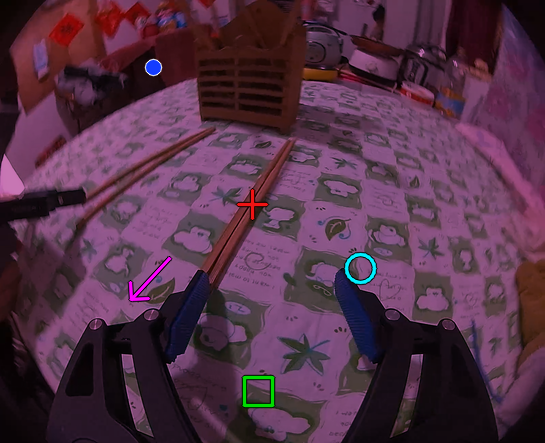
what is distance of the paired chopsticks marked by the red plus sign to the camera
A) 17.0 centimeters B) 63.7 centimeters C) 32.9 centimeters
A
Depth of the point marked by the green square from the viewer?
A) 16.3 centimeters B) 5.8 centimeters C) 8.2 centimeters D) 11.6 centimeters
C
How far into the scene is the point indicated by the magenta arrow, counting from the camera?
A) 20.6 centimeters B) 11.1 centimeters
B
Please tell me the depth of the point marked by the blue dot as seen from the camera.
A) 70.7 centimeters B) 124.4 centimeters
B
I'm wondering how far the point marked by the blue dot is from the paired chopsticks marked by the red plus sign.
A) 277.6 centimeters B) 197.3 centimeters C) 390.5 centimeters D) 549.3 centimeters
B
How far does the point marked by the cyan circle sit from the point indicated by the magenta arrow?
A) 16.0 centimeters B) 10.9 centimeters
A
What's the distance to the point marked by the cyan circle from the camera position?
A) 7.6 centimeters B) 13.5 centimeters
B
